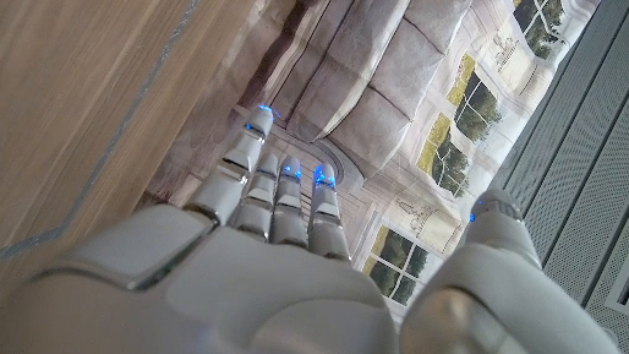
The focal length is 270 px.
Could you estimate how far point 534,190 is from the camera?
4.713ft

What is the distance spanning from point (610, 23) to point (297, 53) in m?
2.072

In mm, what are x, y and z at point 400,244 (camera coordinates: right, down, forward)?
(249, 179, 772)

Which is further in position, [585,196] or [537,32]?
[585,196]

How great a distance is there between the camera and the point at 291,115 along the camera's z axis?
0.625 m

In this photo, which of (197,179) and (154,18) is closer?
(154,18)

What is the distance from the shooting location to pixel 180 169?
2.123ft

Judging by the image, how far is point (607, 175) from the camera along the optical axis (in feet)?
3.941

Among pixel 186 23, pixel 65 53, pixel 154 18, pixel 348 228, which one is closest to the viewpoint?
pixel 65 53

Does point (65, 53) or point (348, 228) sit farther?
point (348, 228)

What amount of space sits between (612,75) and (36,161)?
7.288 feet

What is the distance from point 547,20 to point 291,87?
83.4 centimetres

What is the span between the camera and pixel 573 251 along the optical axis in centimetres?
115.8

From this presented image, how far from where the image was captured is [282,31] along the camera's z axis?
63.5 centimetres

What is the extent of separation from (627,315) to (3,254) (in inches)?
63.90

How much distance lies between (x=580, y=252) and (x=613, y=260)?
0.343ft

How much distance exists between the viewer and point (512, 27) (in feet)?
2.568

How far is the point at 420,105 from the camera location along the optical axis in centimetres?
68.3

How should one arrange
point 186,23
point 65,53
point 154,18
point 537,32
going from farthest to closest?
point 537,32, point 186,23, point 154,18, point 65,53

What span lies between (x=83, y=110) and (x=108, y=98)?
0.112ft

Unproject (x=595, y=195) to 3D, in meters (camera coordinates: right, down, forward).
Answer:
(1.273, 0.077, 1.198)

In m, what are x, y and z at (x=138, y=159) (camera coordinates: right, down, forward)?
(-0.313, -0.028, 0.492)

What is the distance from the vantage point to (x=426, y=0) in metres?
0.674
